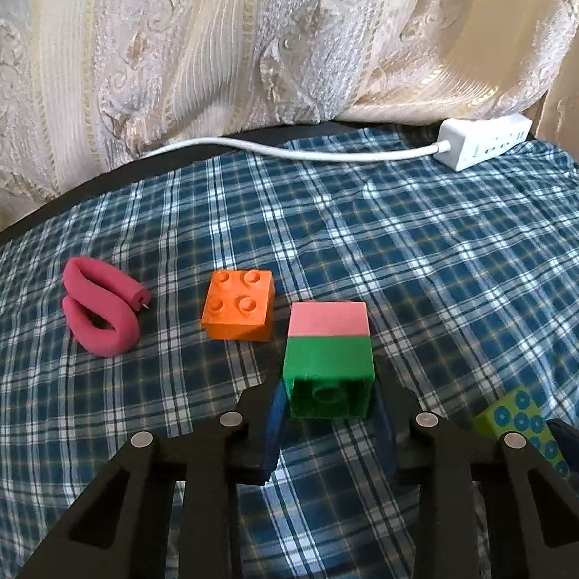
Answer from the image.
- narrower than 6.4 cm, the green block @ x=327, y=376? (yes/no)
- yes
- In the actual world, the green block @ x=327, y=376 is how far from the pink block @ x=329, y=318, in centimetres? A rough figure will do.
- roughly 3 cm
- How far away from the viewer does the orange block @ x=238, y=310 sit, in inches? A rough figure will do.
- Close to 5 in.
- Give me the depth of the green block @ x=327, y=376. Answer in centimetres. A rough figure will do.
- 10 cm.
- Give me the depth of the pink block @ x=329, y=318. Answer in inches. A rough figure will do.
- Depth: 5 in.
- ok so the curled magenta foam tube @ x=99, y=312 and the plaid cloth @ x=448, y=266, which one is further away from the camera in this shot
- The plaid cloth is farther.
